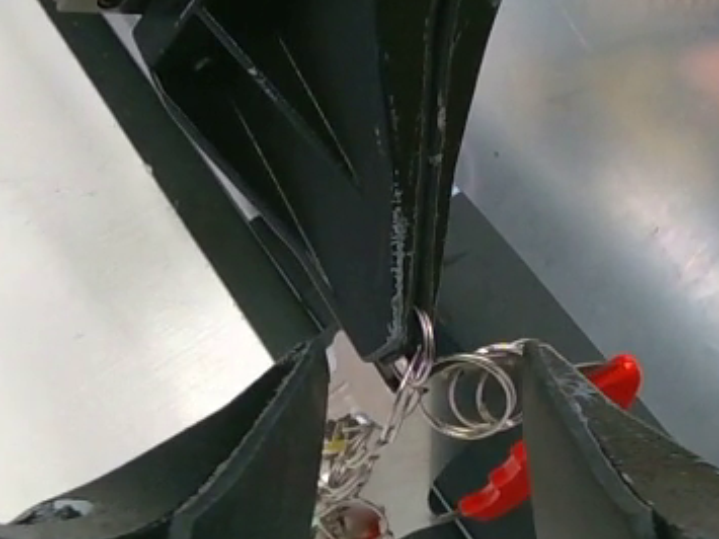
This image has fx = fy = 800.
Operator: How big is the sideways gap from the hand to the red handle at 616,377, and which way? (Unit: cm) Tell me briefly.
Robot: Something like 5.4 cm right.
Operator: What distance is the red handle at 616,377 from the camera at? (Unit: cm) Tell me briefly.
Robot: It's about 22.1 cm away.
